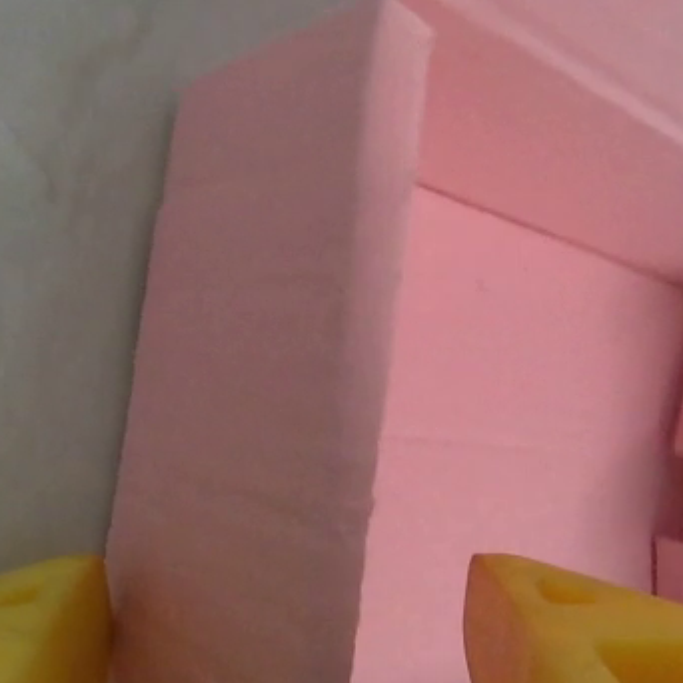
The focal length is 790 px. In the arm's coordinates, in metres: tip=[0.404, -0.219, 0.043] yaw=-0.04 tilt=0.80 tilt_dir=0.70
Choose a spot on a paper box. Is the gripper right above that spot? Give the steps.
Paper box: at (476, 224)
Going straight down, the gripper lands at: (194, 559)
Error right in the picture ≈ 0.057 m
Error up in the picture ≈ 0.051 m
Picture right, in the arm's axes = (cos(yaw), sin(yaw)) = (cos(-0.04), sin(-0.04)) = (0.999, -0.040)
Picture up, in the arm's axes = (-sin(yaw), cos(yaw)) = (0.040, 0.999)
Move = error right × picture right + error up × picture up = 0.057 × (0.999, -0.040) + 0.051 × (0.040, 0.999) = (0.059, 0.049) m
New position = tip + move = (0.404, -0.219) + (0.059, 0.049) = (0.463, -0.170) m
Length of the move = √(0.059² + 0.049²) = 0.077 m
Lined up (within 0.02 m)? 0.077 ≥ 0.02, so no
